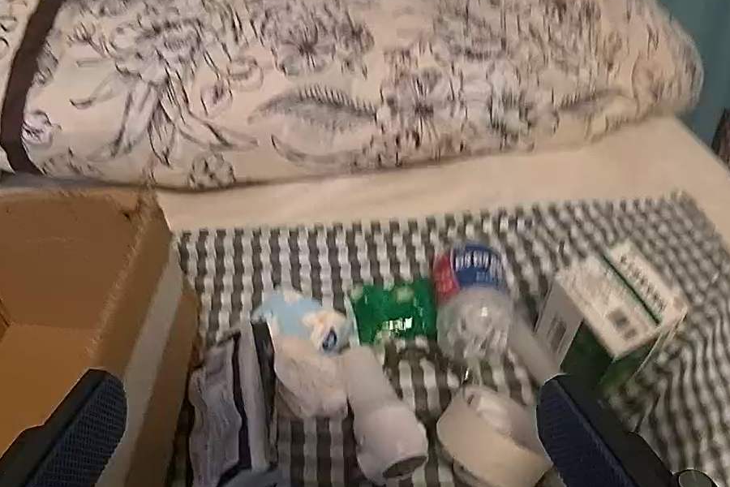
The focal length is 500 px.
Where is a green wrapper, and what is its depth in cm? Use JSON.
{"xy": [395, 312], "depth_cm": 40.2}
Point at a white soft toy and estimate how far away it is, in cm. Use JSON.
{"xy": [313, 377], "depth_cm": 31.8}
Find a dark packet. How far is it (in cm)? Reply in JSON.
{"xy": [229, 417], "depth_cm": 29.3}
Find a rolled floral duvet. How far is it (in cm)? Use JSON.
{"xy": [310, 60], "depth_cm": 51.5}
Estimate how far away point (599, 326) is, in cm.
28.9
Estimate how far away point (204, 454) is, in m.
0.301
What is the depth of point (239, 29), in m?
0.517
